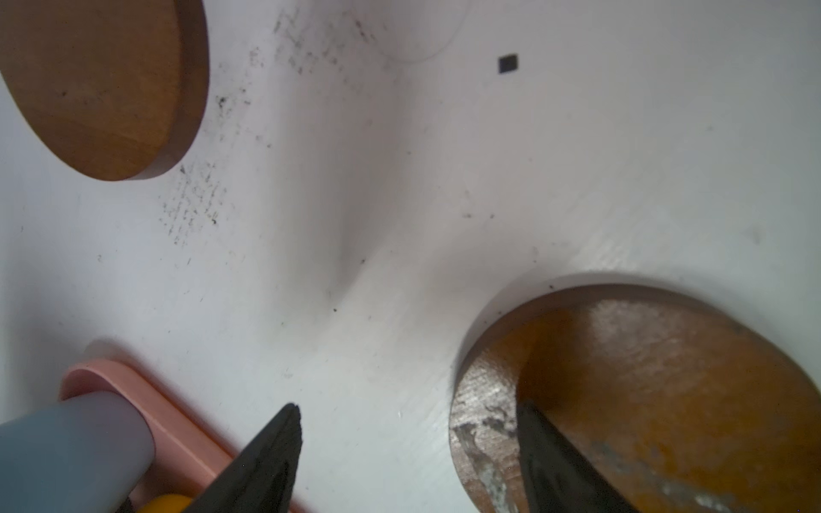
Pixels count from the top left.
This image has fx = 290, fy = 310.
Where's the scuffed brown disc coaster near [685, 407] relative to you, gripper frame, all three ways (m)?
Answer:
The three-part move needed to put the fingertips on the scuffed brown disc coaster near [685, 407] is 0.083 m to the right, 0.011 m up and 0.004 m back.
